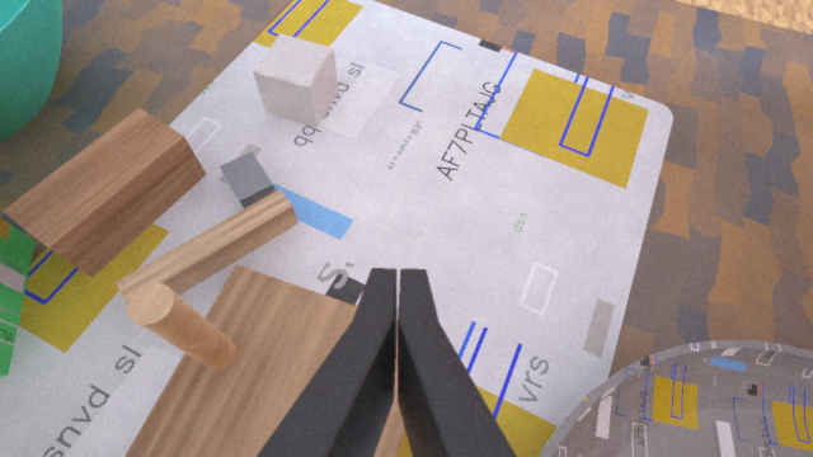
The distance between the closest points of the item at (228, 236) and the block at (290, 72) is 5.6cm.
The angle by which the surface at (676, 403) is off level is 17°.
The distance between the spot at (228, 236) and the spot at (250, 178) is 3.7cm.
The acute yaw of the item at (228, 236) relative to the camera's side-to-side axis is 38°.
